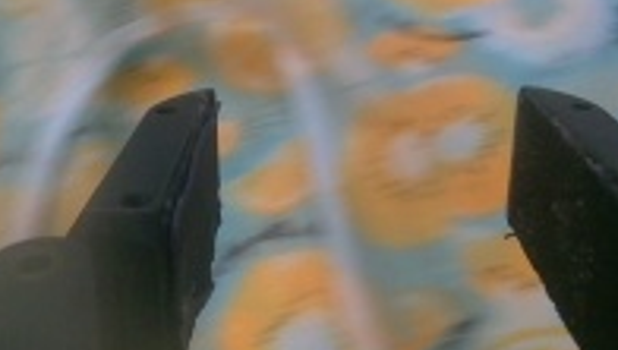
| camera-to-pixel <234, 326> distance | 17.9 cm. |
| pixel <234, 326> to pixel <477, 231> dist | 6.8 cm. |
| pixel <310, 187> distance from viewpoint | 19.5 cm. |
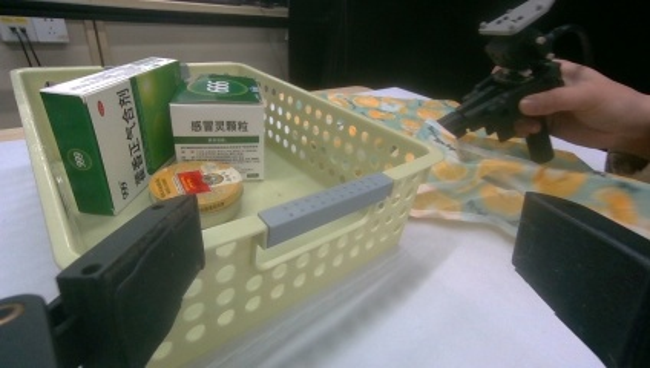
| camera-to-pixel <167, 117> distance | 31.3 cm. |
| pixel <31, 49> to pixel <482, 85> dist | 146.2 cm. |
| pixel <164, 161> distance from viewpoint | 31.7 cm. |
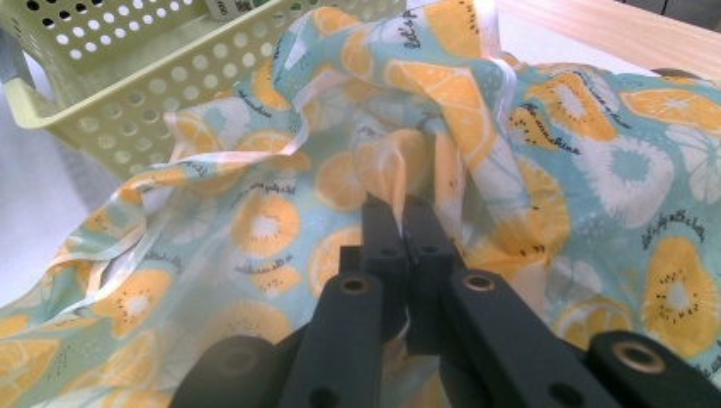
| camera-to-pixel <119, 75> distance | 36.2 cm. |
| pixel <119, 75> to pixel <55, 359> dist | 28.2 cm. |
| pixel <55, 359> distance from viewpoint | 18.7 cm. |
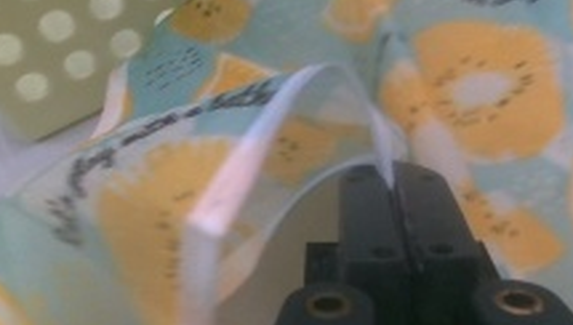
| camera-to-pixel <489, 321> distance | 6.6 cm. |
| pixel <267, 241> to pixel <489, 321> dist | 7.5 cm. |
| pixel <19, 54> distance from viewpoint | 17.0 cm. |
